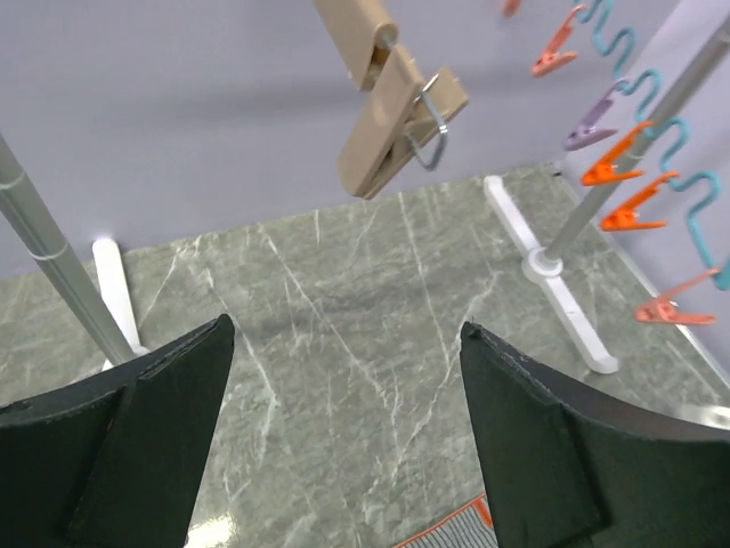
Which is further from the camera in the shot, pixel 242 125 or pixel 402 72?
pixel 242 125

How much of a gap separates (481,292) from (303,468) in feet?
1.169

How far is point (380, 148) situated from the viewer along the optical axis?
0.166m

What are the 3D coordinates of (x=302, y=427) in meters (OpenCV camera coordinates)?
(-0.070, 0.175, 0.518)

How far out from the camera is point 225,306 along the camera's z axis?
58.0 centimetres

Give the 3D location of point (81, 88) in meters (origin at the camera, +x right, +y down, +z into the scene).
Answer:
(-0.265, -0.177, 0.415)

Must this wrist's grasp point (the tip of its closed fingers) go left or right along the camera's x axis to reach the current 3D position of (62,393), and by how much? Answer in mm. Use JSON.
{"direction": "left", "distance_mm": 52}

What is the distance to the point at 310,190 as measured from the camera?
0.660m

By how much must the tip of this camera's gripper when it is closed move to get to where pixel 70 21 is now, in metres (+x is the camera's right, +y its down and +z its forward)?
(-0.239, -0.231, 0.219)

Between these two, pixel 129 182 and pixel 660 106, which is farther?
pixel 129 182

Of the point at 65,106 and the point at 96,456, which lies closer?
the point at 96,456

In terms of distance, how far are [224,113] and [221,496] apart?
415 millimetres

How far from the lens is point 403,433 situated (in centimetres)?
53.6

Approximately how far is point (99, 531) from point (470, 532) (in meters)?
0.504

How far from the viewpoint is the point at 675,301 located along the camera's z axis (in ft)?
2.514

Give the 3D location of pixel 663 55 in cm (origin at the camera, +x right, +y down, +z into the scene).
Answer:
(46.8, -34.5, 68.9)

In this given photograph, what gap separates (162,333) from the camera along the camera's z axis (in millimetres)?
544

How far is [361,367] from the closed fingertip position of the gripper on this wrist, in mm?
434

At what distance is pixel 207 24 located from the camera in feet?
1.363

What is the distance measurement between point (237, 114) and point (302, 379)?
321 millimetres

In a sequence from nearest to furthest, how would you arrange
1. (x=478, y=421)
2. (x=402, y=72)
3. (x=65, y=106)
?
1. (x=478, y=421)
2. (x=402, y=72)
3. (x=65, y=106)

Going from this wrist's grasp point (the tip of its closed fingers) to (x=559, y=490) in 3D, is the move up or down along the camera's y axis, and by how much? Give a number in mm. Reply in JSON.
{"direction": "down", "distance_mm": 18}

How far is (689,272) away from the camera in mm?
736

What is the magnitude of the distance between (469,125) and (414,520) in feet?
1.819

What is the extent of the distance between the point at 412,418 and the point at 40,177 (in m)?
0.496

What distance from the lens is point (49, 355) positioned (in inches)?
19.85

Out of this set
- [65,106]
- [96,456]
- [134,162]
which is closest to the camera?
[96,456]
